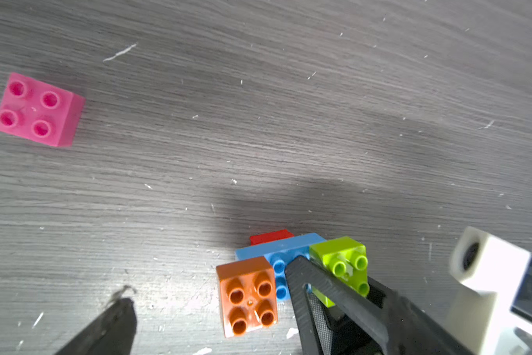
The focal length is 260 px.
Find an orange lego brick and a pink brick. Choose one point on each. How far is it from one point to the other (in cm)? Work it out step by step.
Orange lego brick: at (246, 277), depth ≈ 15.5 cm
Pink brick: at (40, 109), depth ≈ 15.2 cm
Gap across the image ≈ 15.1 cm
Depth gap = 15.5 − 15.2 = 0.3 cm
Straight-line distance = √(gap across the image² + depth gap²) = √(15.1² + 0.3²) = 15.1 cm
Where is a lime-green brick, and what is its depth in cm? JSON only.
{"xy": [340, 254], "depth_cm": 16.6}
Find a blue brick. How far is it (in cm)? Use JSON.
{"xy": [282, 251], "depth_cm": 17.5}
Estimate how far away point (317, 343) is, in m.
0.148
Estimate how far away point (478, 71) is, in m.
0.265
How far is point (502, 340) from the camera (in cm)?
14.2
